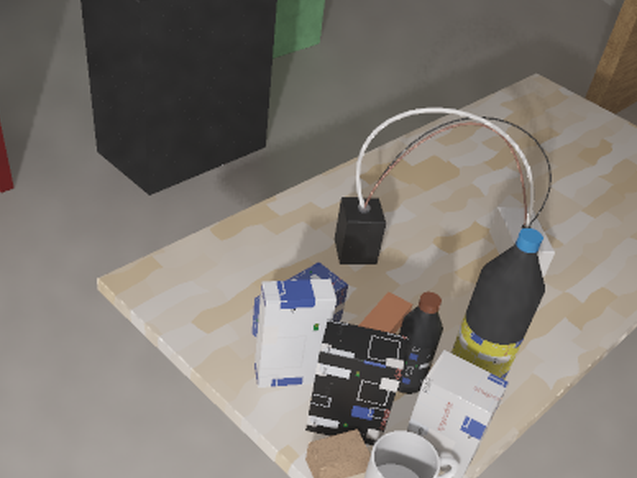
> depth from camera for the box at (337, 457)
96.9 centimeters
> Along the viewing direction, how far away is the bottle at (421, 342)?
105.0 centimeters
> Which lies at the greater depth: the spot at pixel (186, 270) or the spot at pixel (430, 344)?
The spot at pixel (186, 270)
> distance from camera to the spot at pixel (422, 317)?
104.0 centimeters
> Work out how far the spot at pixel (549, 257) is from the camera's viewpoint.
134.2 centimeters
